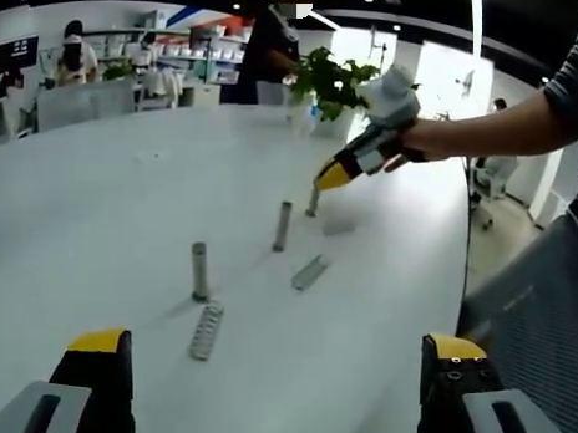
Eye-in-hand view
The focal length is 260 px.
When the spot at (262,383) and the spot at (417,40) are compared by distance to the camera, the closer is the spot at (262,383).
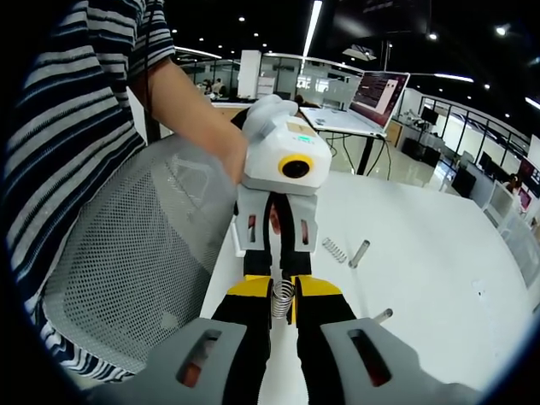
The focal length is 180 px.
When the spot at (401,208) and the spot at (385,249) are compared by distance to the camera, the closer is the spot at (385,249).
